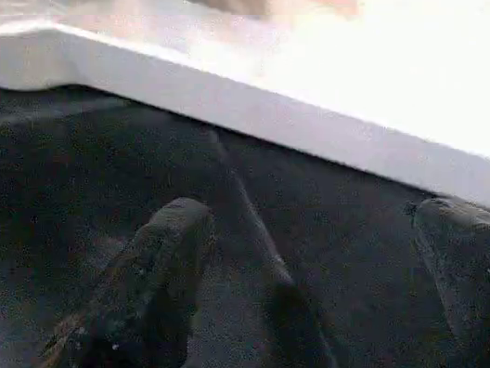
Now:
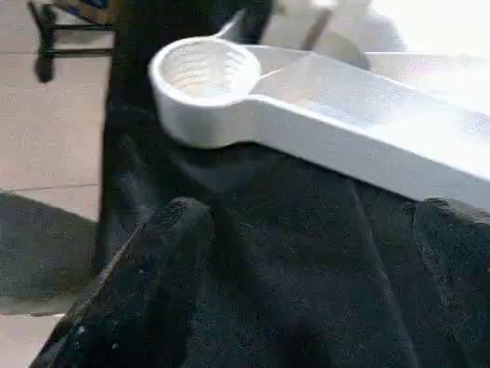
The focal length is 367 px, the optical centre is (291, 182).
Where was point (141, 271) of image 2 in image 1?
on the gripper
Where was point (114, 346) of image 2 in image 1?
on the gripper
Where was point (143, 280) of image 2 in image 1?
on the gripper
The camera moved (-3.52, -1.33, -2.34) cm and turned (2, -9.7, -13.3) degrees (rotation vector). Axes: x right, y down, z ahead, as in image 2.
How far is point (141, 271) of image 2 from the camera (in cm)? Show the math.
Same point in image 1: it moves with the camera, so can't triangulate
Depth by eye ≈ 6.8 cm
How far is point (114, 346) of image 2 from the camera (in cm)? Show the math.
Same point in image 1: it moves with the camera, so can't triangulate
Depth by eye ≈ 5.6 cm
